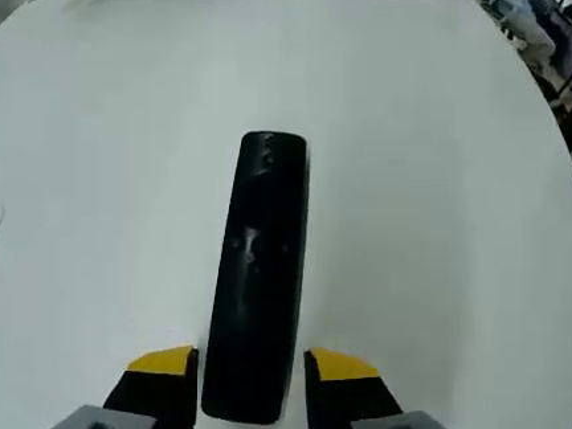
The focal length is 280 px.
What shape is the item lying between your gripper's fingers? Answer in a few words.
Long, narrow rectangle with rounded corners
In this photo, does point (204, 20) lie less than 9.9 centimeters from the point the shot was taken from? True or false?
False
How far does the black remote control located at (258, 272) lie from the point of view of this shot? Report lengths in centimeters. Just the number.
12.7
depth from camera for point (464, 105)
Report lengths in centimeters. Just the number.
20.6
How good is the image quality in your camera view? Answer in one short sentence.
The image is somewhat soft and low in detail, with dark areas showing little texture.
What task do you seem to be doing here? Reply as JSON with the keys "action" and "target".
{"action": "grasping or releasing", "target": "black object on the white surface"}
